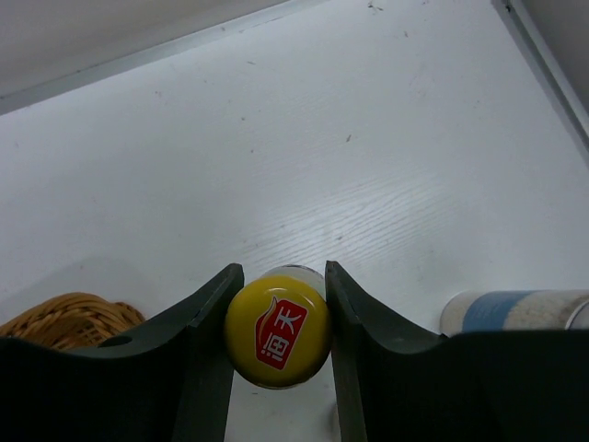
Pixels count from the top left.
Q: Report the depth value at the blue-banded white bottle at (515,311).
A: 8.1 inches
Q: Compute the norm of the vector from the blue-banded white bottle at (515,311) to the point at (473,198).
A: 5.6 inches
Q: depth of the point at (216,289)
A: 4.3 inches
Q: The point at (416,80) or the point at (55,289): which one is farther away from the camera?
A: The point at (416,80)
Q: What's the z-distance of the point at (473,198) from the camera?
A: 12.7 inches
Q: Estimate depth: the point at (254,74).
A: 13.6 inches
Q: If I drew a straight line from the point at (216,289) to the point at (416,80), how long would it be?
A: 12.5 inches
